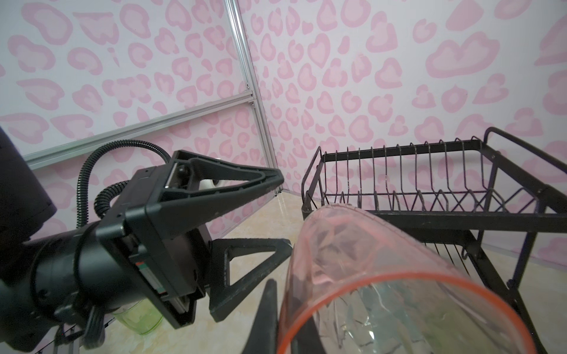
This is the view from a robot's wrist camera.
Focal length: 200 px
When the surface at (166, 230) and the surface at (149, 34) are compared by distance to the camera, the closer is the surface at (166, 230).
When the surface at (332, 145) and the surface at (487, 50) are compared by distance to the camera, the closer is the surface at (487, 50).
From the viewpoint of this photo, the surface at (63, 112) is 461 millimeters away.
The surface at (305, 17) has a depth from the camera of 538 millimeters.
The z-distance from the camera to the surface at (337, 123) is 601 millimeters.
